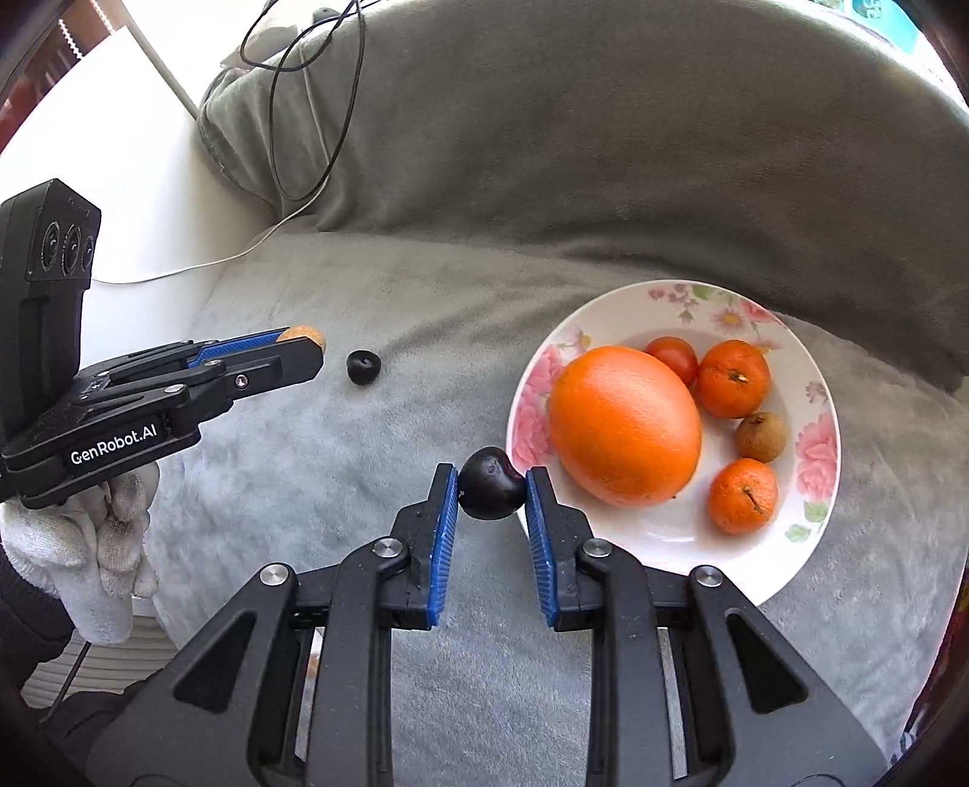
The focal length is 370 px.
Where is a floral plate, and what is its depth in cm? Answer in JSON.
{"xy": [674, 536], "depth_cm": 16.0}
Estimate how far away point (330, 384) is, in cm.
26.2
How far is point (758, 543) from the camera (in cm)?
13.5
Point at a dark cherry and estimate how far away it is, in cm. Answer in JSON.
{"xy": [489, 482], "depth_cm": 11.2}
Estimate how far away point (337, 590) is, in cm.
6.2
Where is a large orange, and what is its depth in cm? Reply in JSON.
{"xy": [627, 433], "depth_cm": 13.6}
